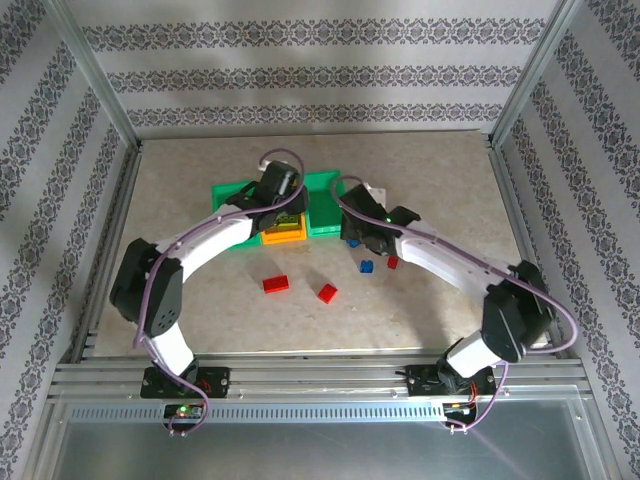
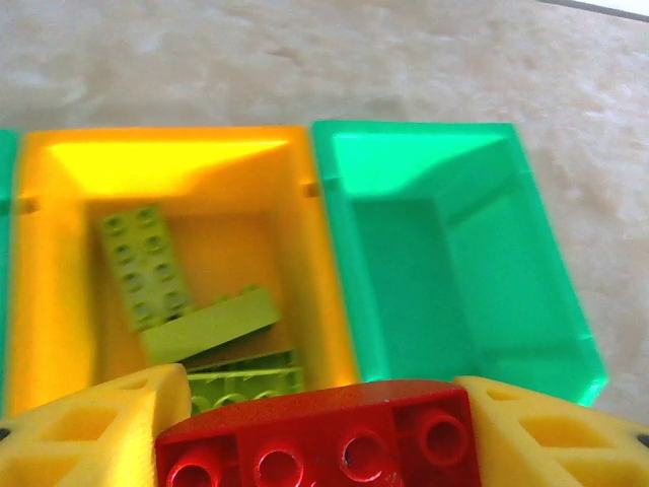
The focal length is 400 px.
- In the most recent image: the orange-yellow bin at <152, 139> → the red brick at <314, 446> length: 5.8 inches
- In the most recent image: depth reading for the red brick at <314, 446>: 2.7 inches
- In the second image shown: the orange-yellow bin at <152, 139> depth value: 6.7 inches
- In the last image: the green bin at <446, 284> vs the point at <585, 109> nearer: the green bin at <446, 284>
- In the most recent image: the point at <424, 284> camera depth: 10.4 inches
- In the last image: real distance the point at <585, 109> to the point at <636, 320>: 7.5 inches
